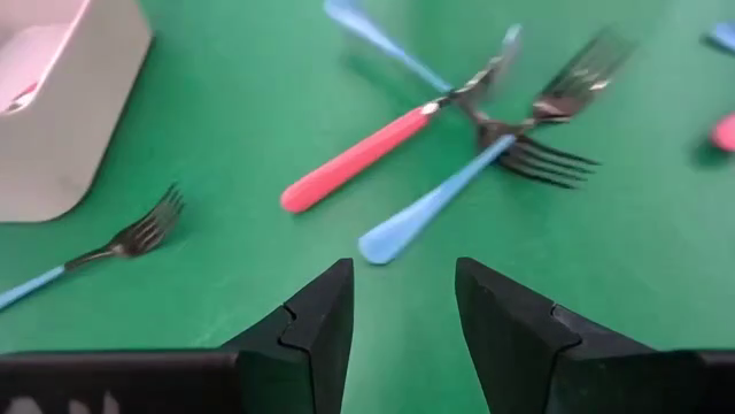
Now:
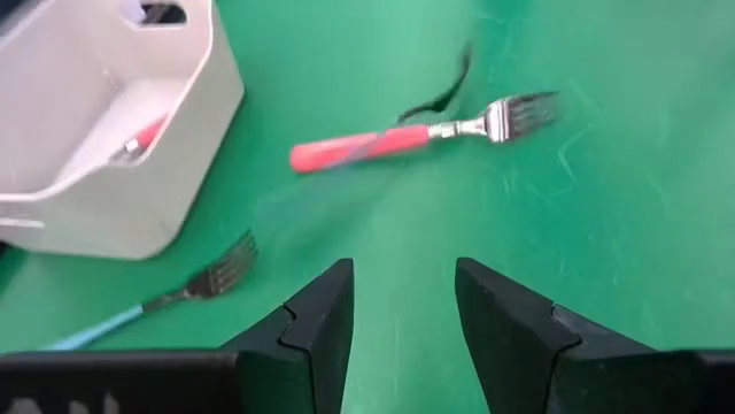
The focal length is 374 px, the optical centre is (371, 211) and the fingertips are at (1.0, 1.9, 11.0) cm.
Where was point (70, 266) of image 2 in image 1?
out of view
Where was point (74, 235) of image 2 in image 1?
out of view
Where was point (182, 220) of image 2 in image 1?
[91, 176]
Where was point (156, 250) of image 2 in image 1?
[64, 210]
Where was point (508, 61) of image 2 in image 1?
out of view
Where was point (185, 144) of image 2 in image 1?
[81, 92]
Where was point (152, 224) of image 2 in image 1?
[57, 181]
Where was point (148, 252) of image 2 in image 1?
[54, 213]
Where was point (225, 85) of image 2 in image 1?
[125, 25]
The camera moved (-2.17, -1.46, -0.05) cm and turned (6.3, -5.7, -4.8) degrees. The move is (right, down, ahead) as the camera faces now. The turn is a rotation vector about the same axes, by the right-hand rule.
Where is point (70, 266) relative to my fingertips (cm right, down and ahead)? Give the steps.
Same point in image 1: out of view, so can't triangulate
Depth by eye ~ 24.6 cm
Right of the camera ~ -20.1 cm
Down from the camera ~ 3.7 cm
Offset = (right, down, depth) - fingertips = (-20.1, 3.7, 24.6) - (1.0, 1.9, 11.0) = (-21.1, 1.8, 13.6) cm
If I closed now, would that point be between the fingertips? no
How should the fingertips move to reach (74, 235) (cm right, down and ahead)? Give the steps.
Same point in image 1: out of view, so can't triangulate
Depth by eye ~ 21.4 cm
Right of the camera ~ -17.3 cm
Down from the camera ~ 1.4 cm
Offset = (right, down, depth) - fingertips = (-17.3, 1.4, 21.4) - (1.0, 1.9, 11.0) = (-18.3, -0.5, 10.4) cm
If I closed now, would that point be between the fingertips? no
